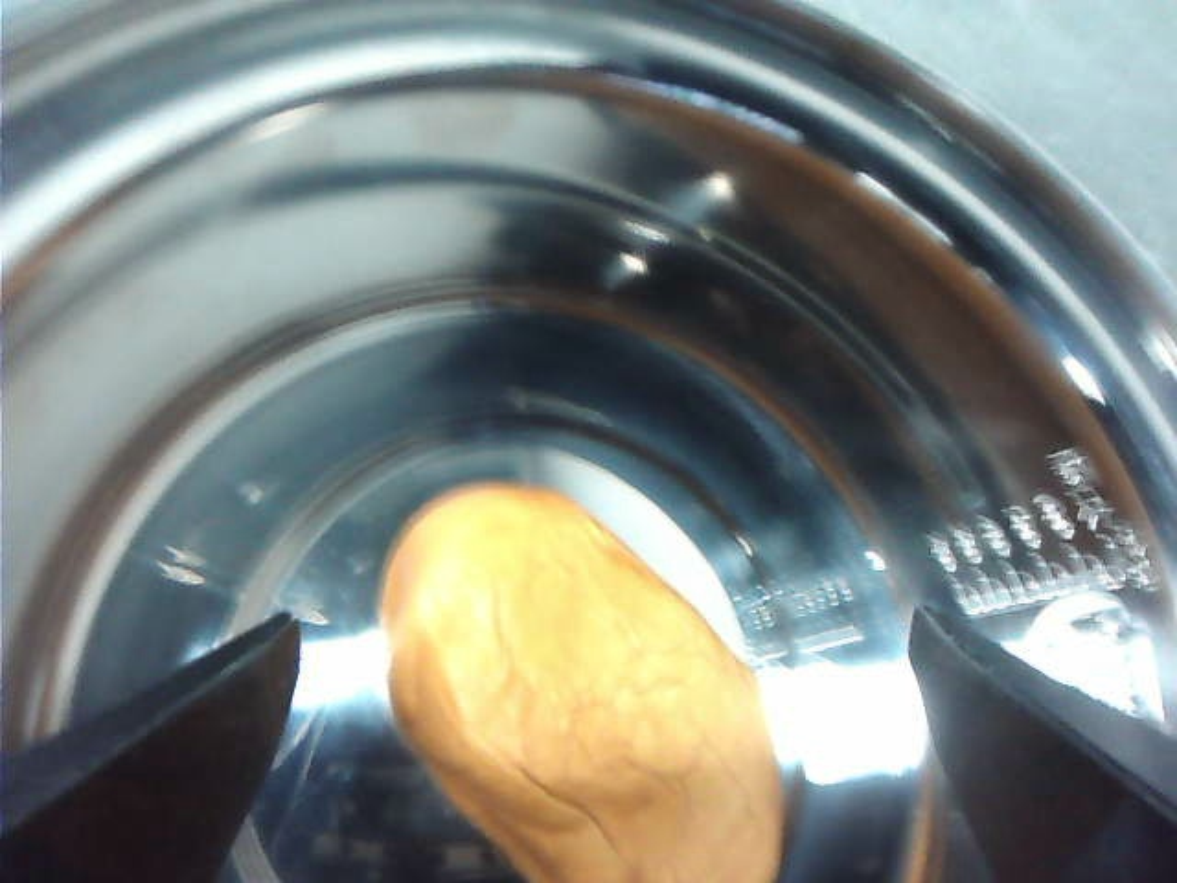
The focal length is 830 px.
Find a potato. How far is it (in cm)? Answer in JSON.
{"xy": [578, 709], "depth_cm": 12.7}
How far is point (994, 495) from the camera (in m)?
0.17
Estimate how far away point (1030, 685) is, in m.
0.09
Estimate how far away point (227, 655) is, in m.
0.10
